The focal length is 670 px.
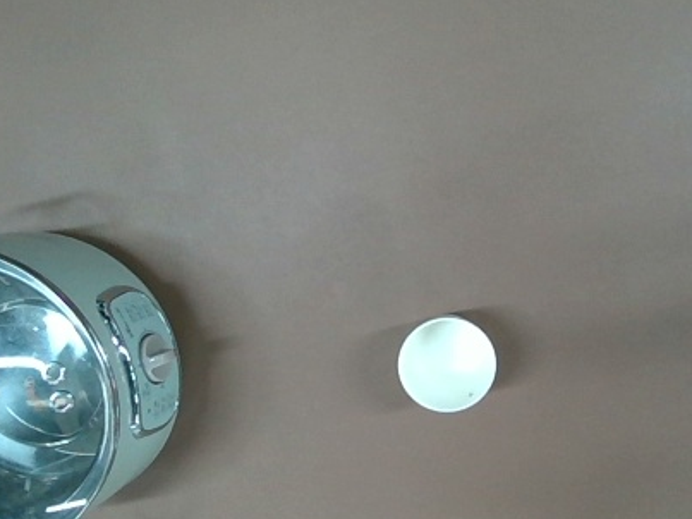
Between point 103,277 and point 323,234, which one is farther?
point 323,234

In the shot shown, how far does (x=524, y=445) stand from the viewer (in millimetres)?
593

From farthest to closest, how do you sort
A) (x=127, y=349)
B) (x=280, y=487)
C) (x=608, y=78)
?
(x=280, y=487)
(x=608, y=78)
(x=127, y=349)

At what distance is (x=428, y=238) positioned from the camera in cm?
59.5

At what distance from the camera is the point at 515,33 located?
0.572 meters

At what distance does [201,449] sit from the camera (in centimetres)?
64.2

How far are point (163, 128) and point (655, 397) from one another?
1.655 feet

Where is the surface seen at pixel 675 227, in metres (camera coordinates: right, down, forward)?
(0.289, -0.029, 0.560)

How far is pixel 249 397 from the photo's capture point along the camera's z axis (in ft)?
2.070

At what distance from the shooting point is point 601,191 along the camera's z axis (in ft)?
1.865

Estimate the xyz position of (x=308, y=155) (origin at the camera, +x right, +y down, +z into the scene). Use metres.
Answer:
(-0.031, -0.090, 0.607)

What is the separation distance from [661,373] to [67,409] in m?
0.523

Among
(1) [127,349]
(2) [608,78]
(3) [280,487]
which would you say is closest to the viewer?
(1) [127,349]

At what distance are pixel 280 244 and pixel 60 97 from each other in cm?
23.3

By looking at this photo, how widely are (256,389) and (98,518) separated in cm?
21.2

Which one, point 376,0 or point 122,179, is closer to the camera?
point 376,0

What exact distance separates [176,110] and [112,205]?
4.08 inches

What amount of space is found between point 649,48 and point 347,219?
0.296 m

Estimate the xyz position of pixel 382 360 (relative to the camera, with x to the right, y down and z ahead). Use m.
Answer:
(0.034, 0.093, 0.609)

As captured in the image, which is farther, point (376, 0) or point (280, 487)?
point (280, 487)

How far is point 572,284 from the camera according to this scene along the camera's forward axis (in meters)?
0.577

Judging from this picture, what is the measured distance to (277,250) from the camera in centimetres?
61.7

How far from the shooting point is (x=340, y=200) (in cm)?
60.5
